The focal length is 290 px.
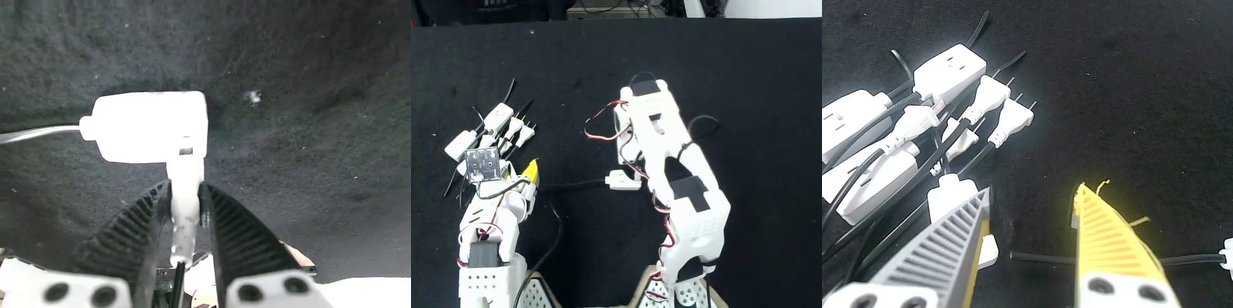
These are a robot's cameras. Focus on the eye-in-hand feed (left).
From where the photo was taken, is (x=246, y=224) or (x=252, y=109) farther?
(x=252, y=109)

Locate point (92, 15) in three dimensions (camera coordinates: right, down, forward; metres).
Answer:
(-0.039, -0.048, 0.105)

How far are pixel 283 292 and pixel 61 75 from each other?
0.114 meters

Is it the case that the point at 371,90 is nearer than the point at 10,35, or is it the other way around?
the point at 10,35

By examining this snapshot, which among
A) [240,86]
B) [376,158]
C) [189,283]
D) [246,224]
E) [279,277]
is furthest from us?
[189,283]

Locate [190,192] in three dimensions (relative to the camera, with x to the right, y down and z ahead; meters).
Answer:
(-0.005, 0.018, 0.126)

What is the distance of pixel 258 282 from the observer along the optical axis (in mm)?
77

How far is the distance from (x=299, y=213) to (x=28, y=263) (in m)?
0.229

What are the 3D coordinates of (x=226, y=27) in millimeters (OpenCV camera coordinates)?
(9, -46, 109)

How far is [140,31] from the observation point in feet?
0.359

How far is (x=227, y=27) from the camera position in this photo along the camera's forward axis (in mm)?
109

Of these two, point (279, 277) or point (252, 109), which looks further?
point (252, 109)

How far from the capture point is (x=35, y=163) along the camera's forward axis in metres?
0.162

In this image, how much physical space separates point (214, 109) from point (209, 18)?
4.2 cm

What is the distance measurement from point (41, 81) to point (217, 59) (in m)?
0.075

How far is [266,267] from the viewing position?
84 mm

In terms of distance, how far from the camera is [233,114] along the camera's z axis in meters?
0.138

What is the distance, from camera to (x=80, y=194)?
183 mm

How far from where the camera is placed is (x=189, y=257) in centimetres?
11.8

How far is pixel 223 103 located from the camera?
134 millimetres

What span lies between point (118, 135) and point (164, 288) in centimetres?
22.2

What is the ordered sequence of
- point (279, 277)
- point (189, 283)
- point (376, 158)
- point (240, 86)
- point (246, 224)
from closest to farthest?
1. point (279, 277)
2. point (246, 224)
3. point (240, 86)
4. point (376, 158)
5. point (189, 283)
